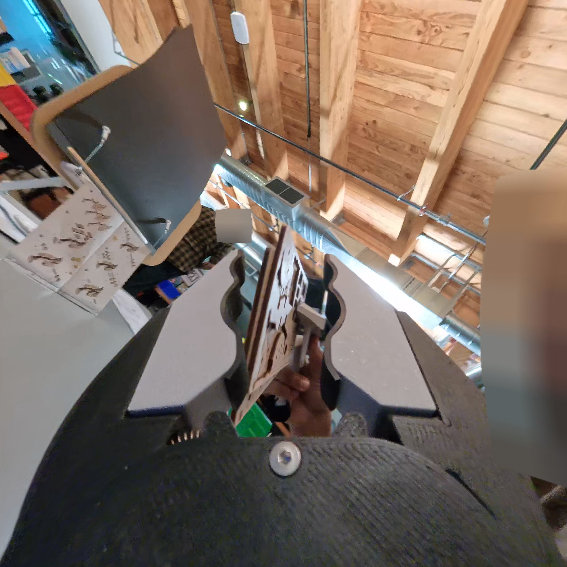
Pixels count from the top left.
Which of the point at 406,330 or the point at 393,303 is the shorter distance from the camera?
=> the point at 406,330
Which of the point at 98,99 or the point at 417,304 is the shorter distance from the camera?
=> the point at 98,99
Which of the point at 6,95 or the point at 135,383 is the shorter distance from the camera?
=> the point at 135,383
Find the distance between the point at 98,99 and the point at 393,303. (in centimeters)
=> roughly 315 cm
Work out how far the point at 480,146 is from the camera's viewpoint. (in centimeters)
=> roughly 216 cm
